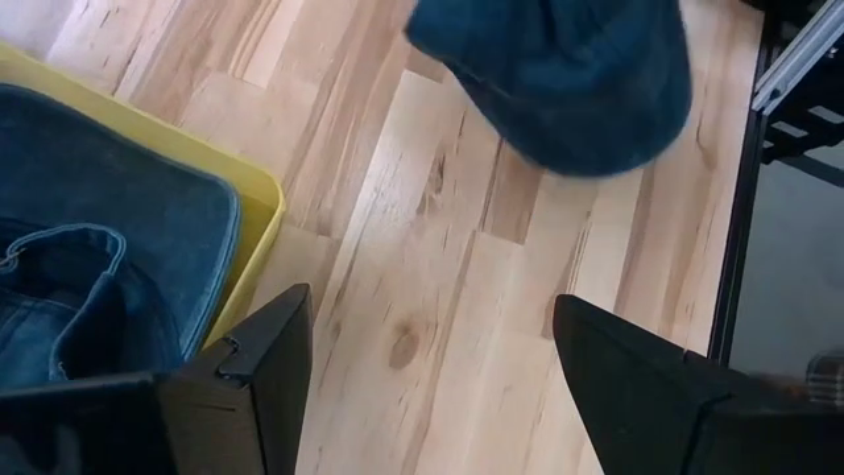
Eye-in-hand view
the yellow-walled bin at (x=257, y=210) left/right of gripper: Left
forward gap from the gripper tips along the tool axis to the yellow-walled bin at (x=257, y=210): 16 centimeters
